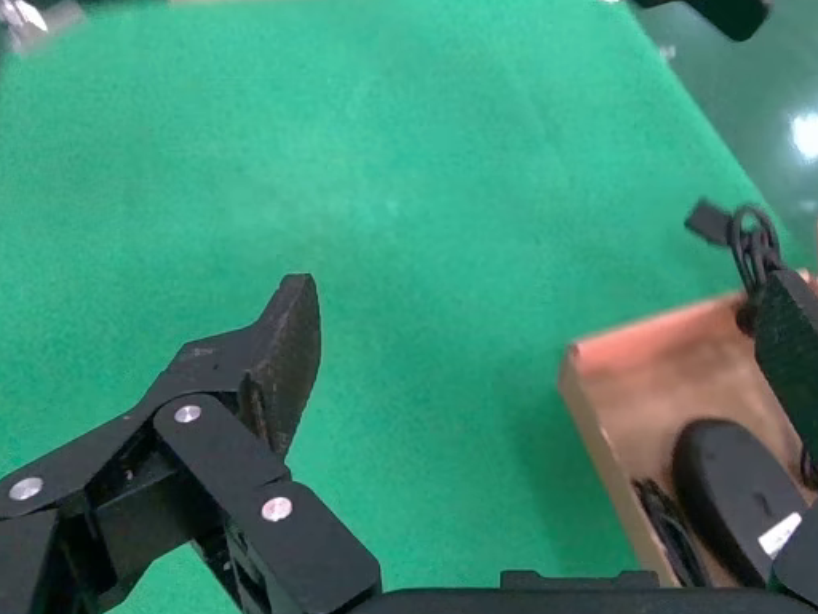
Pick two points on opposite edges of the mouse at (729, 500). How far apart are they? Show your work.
Real span ≈ 6.0 cm
Endpoints: (696, 530), (777, 460)
Span in the image = √((777 − 696)² + (530 − 460)²) = 107 px
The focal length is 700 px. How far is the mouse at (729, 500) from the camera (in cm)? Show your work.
Depth = focal length × real span / span in the image = 700 × 6.0 / 107 = 39.3 cm
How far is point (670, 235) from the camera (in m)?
0.538
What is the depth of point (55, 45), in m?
0.631
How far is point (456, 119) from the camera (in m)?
0.606
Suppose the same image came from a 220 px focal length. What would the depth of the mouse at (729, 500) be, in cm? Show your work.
Depth = focal length × real span / span in the image = 220 × 6.0 / 107 = 12.3 cm
